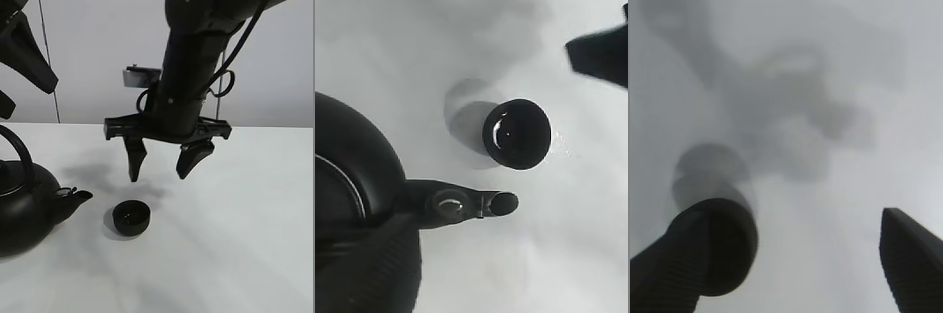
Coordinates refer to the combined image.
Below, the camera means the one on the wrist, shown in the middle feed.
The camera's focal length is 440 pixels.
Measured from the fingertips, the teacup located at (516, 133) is 21.7 centimetres away.
